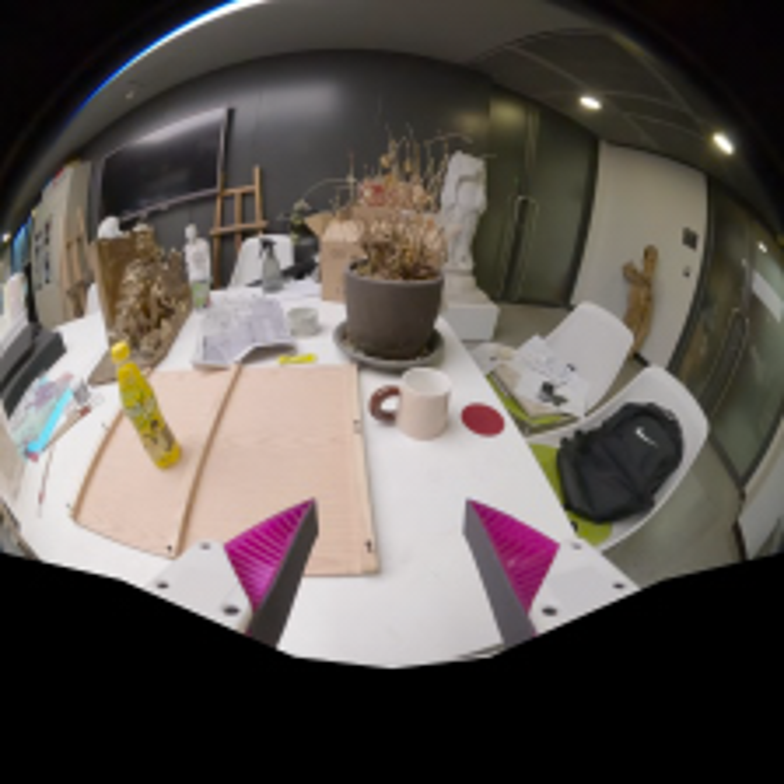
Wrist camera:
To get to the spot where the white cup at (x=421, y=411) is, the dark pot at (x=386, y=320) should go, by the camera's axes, 6 centimetres right, 18 centimetres down and 13 centimetres back.
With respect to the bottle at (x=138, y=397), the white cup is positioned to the right in the frame.
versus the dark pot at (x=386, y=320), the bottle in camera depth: closer
